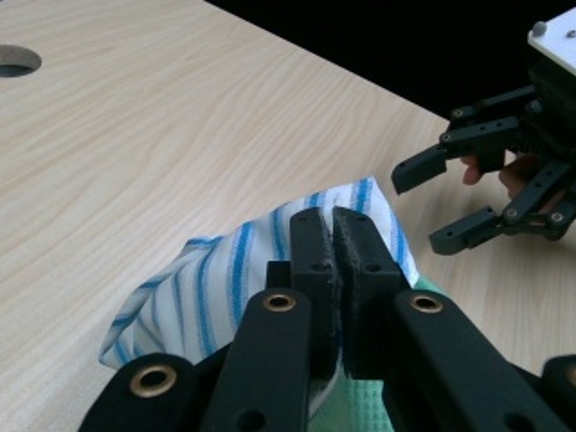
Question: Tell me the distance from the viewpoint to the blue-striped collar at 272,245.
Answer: 14 centimetres

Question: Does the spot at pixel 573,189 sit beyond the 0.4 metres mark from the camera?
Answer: no

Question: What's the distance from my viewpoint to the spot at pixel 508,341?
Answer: 25 centimetres

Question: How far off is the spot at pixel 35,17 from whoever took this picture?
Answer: 36 centimetres

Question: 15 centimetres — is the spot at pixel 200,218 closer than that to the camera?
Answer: no

